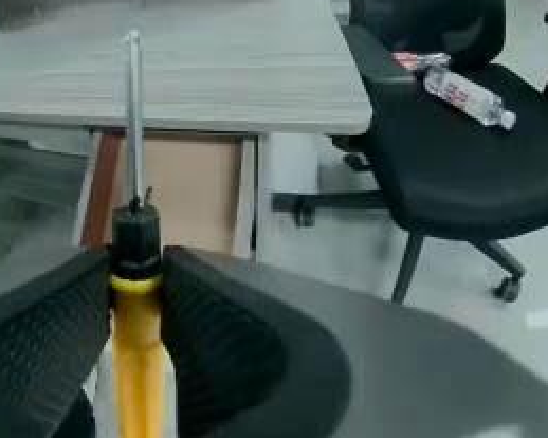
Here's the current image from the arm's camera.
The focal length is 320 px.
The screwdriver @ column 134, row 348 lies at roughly 12.4 centimeters from the camera.
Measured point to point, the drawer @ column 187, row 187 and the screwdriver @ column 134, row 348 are 29.7 centimeters apart.
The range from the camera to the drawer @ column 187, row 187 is 40.1 centimeters.
